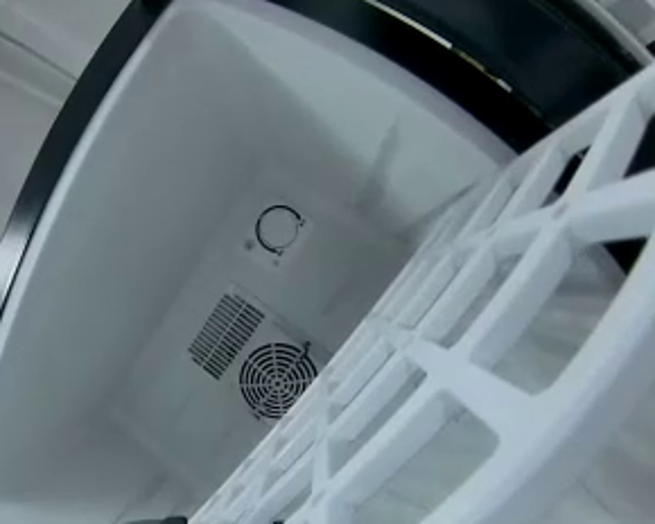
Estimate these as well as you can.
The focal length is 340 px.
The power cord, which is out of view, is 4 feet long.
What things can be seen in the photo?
There is a white compartment with a black outer edge, a round fan grille, a slotted vent, a round ring-shaped fitting and a white slotted rack.
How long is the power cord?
The power cord is 4 feet long.
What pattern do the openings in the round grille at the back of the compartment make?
Concentric rings with spokes
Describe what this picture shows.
A tilted close view looks into an empty white compartment with vents on its back wall, with a white slotted rack in the foreground.
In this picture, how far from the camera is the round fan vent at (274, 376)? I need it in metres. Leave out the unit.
0.317
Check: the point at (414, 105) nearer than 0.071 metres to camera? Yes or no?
No
